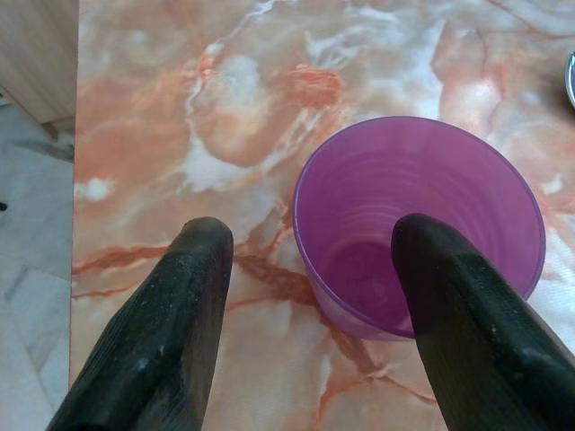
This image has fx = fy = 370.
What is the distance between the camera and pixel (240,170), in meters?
Approx. 0.218 m.

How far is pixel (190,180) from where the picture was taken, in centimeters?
Approx. 21.5 cm.

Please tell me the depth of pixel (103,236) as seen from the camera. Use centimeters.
Approx. 20.1 cm.

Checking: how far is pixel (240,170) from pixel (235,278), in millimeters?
Approx. 67 mm.

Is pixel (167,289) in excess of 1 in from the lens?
Yep.

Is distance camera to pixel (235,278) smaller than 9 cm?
Nope.

